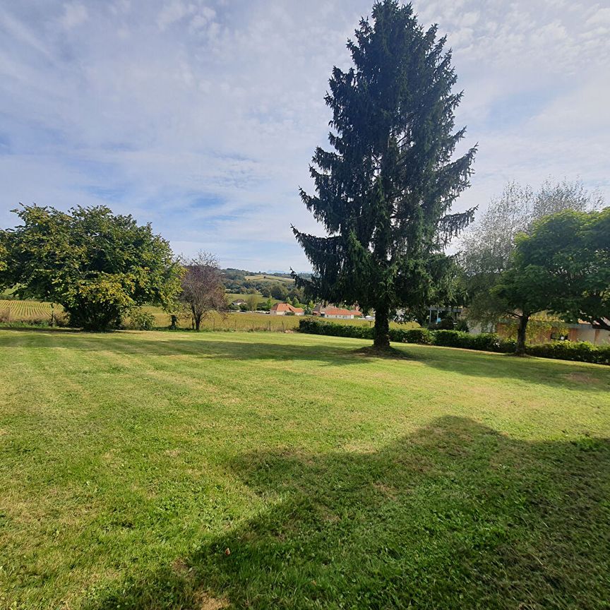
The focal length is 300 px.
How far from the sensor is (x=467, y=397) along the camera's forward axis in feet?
21.6

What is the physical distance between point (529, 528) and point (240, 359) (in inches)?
357

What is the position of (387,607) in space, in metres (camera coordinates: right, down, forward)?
(0.47, 1.73, 1.74)

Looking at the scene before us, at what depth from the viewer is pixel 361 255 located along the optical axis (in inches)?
478

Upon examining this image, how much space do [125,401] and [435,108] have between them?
1502 centimetres

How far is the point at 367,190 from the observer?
13.5 meters

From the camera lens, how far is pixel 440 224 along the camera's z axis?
44.0ft

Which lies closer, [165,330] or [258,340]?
[258,340]

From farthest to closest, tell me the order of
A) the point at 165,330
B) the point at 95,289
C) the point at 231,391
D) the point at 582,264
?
the point at 165,330
the point at 95,289
the point at 582,264
the point at 231,391

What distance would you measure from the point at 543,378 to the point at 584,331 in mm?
24230

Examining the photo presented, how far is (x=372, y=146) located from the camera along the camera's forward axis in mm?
13695

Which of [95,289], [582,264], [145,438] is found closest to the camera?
[145,438]

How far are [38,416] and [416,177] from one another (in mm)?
14154

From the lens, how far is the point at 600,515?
8.63 ft

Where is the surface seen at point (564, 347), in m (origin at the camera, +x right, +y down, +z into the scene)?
(15.71, 2.59, 18.41)

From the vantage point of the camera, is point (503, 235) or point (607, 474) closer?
point (607, 474)

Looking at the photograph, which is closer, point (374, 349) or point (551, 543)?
point (551, 543)

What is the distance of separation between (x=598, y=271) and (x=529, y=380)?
643 centimetres

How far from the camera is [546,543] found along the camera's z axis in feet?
7.43

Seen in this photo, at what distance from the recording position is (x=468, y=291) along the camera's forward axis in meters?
20.8

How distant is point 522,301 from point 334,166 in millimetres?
11725

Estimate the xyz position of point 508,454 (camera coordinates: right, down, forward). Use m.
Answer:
(2.56, 1.88, 3.82)

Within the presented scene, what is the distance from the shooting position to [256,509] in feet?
8.41
